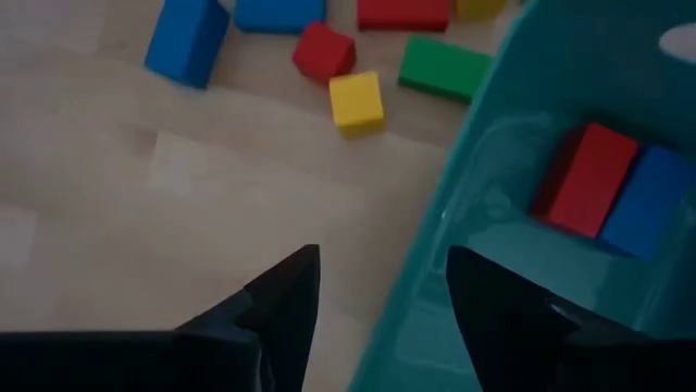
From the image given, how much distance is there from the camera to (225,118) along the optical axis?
0.841 ft

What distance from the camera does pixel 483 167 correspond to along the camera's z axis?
233 mm

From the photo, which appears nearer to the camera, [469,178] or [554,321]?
[554,321]

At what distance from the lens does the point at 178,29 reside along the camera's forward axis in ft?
0.76

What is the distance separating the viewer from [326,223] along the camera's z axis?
9.73 inches

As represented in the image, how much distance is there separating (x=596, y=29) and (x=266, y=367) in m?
0.17

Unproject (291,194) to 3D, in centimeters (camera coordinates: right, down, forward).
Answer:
(-4.2, -0.2, 25.0)

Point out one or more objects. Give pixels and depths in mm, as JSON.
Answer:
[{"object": "teal tray", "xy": [511, 219], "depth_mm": 232}, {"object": "blue block", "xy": [653, 201], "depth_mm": 199}, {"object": "red block", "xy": [587, 180], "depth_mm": 200}]

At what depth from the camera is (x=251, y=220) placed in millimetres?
252

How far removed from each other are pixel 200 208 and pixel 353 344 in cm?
14.6

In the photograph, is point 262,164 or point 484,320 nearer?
point 484,320

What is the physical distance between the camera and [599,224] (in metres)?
0.20

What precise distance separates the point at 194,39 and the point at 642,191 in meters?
0.29

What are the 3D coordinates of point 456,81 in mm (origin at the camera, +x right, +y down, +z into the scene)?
(68, -75, 226)

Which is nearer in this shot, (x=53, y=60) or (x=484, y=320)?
(x=484, y=320)

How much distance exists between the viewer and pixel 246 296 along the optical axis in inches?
2.76

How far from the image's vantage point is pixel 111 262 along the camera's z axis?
0.862ft

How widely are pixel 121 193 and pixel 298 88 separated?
0.15 m
